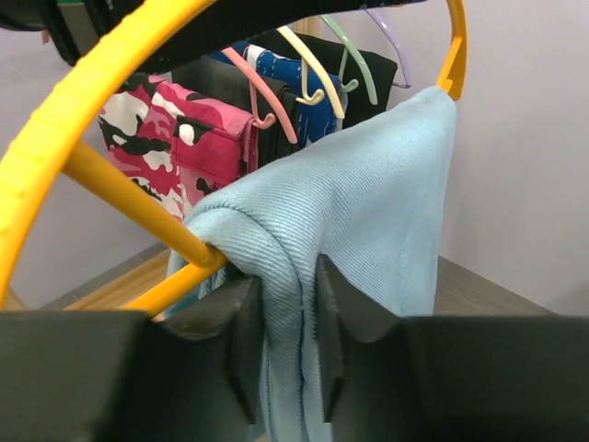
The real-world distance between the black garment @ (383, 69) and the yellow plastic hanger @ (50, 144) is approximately 48 centimeters.
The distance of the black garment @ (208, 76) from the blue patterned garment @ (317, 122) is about 16 centimeters.
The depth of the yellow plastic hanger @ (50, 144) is 6 centimeters.
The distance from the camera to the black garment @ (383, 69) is 47 centimeters.
